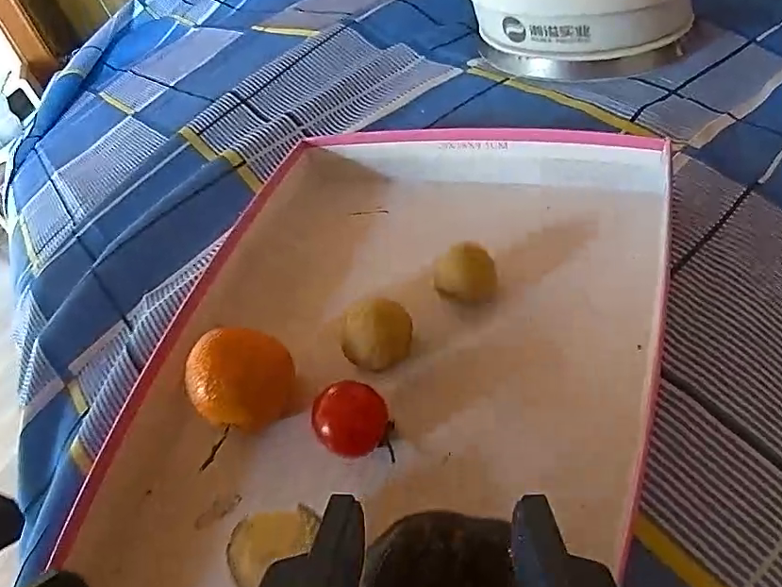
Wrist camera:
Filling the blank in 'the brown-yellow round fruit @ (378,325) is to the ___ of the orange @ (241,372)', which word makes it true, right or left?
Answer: Right.
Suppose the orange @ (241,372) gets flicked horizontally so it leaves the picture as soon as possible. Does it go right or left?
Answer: Left.
